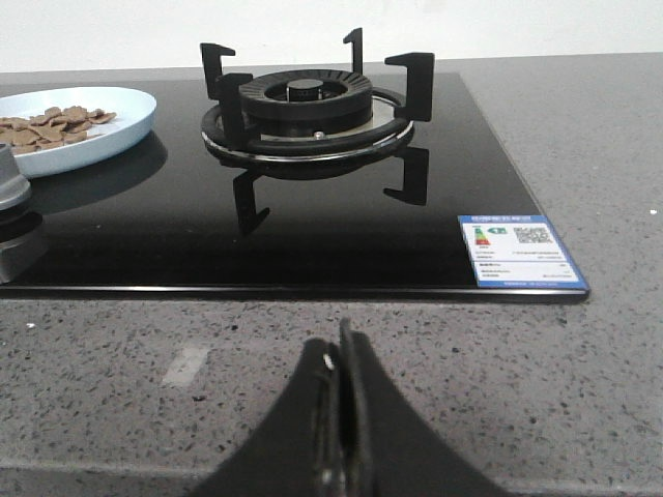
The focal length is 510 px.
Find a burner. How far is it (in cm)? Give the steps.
Location: (305, 116)
Edge pixels: (217, 104), (431, 89)
Size in the image = √((431 - 217)² + (104 - 89)²) = 215 px
Physical size ≈ 15.4 cm
Depth = focal length × physical size / size in the image = 510 × 15.4 / 215 = 36.5 cm
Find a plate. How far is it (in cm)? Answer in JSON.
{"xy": [135, 106], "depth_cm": 45.6}
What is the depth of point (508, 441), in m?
0.167
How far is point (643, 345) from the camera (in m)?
0.202
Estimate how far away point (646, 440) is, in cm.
16.5
